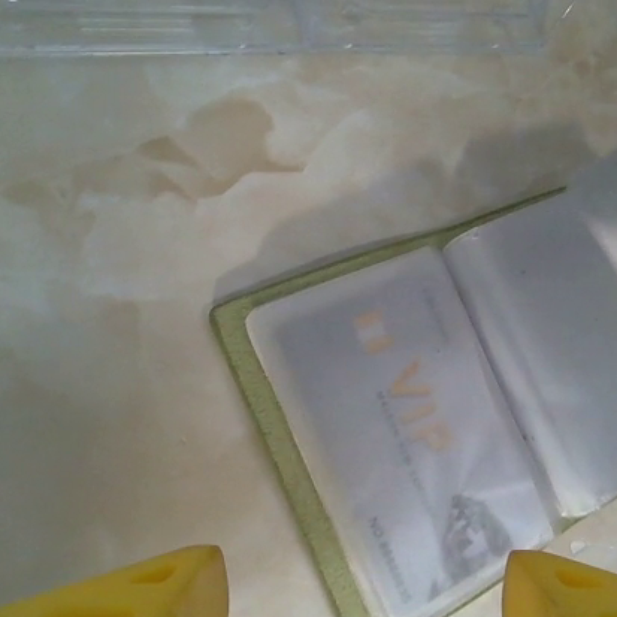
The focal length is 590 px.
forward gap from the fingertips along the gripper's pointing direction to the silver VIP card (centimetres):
6.6
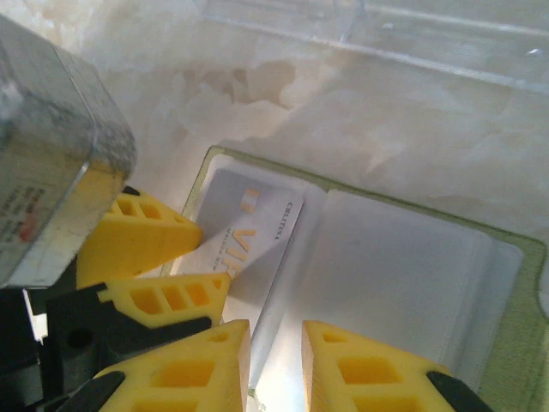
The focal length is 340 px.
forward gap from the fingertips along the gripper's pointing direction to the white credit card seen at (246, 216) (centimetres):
7.6
